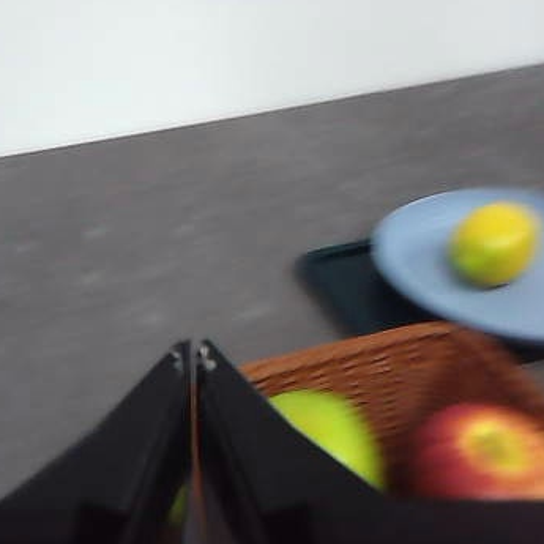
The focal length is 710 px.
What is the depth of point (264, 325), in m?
0.54
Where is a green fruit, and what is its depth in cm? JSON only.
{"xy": [327, 417], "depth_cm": 36.2}
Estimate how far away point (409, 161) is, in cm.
74.8
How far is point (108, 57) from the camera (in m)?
0.79
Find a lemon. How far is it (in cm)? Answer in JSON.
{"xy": [494, 243], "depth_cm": 53.9}
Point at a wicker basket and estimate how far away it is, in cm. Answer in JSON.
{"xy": [404, 372], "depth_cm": 43.6}
